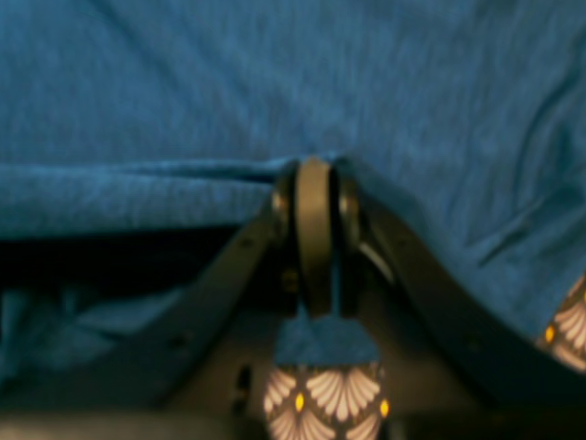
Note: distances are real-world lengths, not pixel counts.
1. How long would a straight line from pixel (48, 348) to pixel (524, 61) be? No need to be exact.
25 cm
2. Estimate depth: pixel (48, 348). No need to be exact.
16 cm
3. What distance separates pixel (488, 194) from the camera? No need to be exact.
17 cm
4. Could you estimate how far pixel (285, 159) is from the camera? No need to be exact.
18 cm
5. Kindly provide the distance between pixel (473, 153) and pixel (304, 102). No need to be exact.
8 cm
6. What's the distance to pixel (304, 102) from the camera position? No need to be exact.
18 cm
